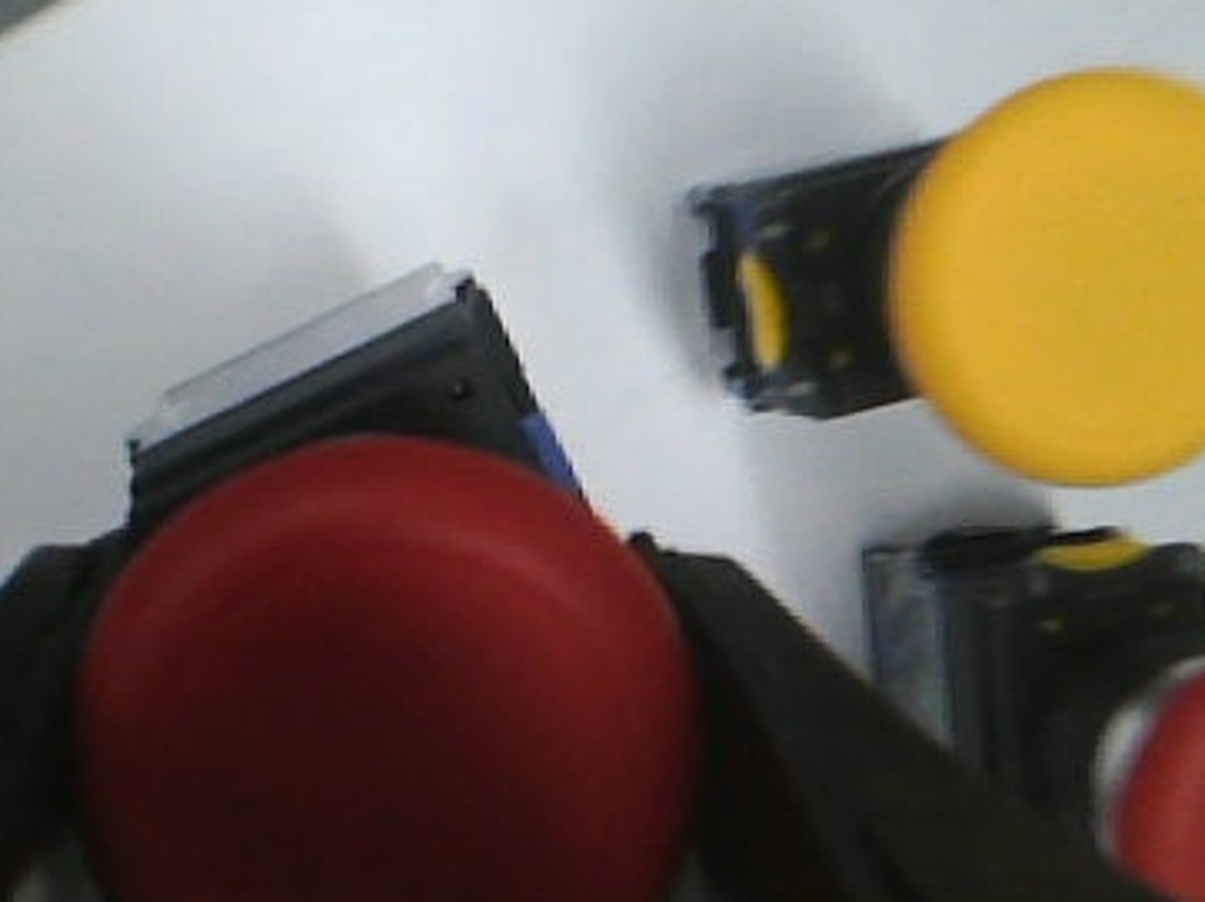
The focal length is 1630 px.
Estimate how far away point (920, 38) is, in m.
0.225
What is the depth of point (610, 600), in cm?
10.1
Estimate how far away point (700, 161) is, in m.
0.223
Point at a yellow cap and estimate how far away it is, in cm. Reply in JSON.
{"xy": [1096, 244], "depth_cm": 15.0}
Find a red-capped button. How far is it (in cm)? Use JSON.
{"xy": [394, 727], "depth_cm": 9.8}
